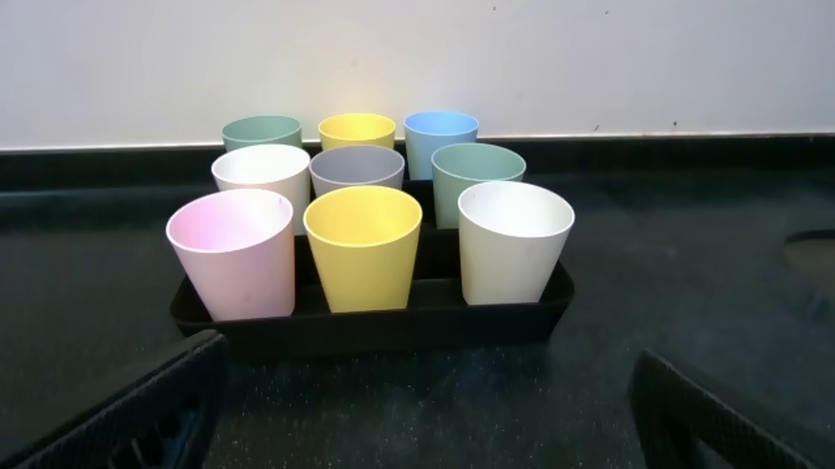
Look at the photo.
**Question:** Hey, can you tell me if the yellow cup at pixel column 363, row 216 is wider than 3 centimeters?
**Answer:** yes

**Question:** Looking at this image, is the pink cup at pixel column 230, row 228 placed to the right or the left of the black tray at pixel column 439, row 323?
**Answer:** left

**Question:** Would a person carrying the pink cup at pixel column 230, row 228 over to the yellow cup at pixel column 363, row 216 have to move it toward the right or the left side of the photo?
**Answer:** right

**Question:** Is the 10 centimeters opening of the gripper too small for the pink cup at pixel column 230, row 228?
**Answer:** no

